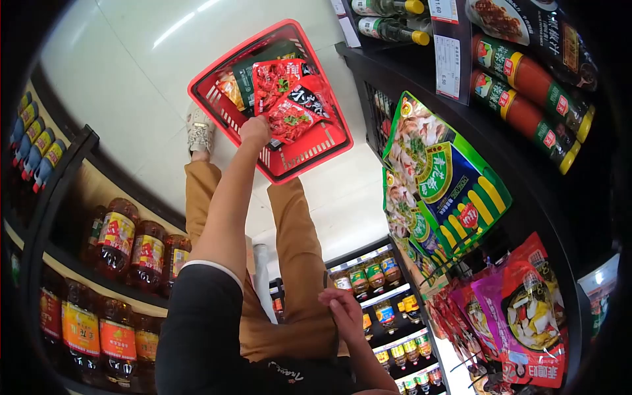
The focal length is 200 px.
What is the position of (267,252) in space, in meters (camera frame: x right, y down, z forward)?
(-0.315, 0.346, 1.283)

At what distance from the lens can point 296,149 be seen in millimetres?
666

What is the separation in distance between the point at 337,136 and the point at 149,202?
81.2 cm

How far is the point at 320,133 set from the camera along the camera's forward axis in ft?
2.159

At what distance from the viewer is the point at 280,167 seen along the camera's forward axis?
671 mm

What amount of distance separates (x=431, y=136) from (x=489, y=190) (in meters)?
0.122

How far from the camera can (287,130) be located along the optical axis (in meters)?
0.608

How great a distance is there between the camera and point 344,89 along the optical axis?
68.8 cm

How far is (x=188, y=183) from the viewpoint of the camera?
55.1 cm

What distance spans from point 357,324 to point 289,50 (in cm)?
66.1

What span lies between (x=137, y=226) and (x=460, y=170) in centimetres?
101.0

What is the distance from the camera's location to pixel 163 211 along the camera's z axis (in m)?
0.726

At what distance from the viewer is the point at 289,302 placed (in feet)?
1.804

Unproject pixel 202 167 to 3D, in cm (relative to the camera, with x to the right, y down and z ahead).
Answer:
(-34.8, -9.8, 55.5)

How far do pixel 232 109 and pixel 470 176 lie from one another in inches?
22.12

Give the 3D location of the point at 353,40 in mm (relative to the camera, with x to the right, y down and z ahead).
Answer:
(103, -428, 417)

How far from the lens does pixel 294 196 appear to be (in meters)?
0.747
